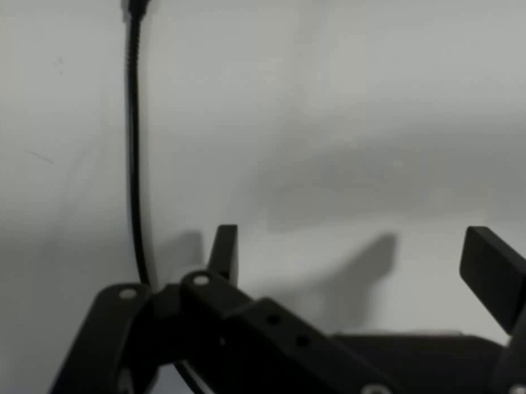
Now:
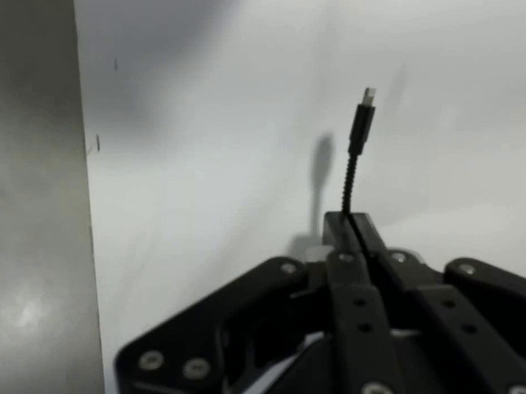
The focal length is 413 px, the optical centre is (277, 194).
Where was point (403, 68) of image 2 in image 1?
out of view
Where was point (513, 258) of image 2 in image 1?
[495, 115]
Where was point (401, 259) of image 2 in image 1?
on the gripper
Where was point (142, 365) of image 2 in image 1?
on the gripper
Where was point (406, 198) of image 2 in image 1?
[412, 7]
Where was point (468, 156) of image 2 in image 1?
out of view
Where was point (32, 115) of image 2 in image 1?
out of view
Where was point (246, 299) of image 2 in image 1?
on the gripper
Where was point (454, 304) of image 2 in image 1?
on the gripper
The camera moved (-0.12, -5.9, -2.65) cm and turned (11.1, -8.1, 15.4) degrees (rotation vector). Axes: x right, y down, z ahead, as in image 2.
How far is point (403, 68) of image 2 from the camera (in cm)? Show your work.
Match in image 1: out of view, so can't triangulate
Estimated depth ≈ 18.9 cm
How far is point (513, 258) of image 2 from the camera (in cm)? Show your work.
Match in image 1: (495, 115)
Lens distortion: small
Corrected for the turn = (495, 115) rotated by (-11.1, 8.1, -15.4) degrees = (546, 126)
Shift in y = 126 − 258 = -132 px
Pixels from centre = 126 − 194 = -68 px
Depth = (focal length × move down − pixels from centre × move ahead) ÷ shift = (413 × (-5.9) − (-68) × (-2.65)) ÷ (-132) = (-2436.7 − 180.2) ÷ (-132) = -2616.9 ÷ (-132) = 19.8 cm
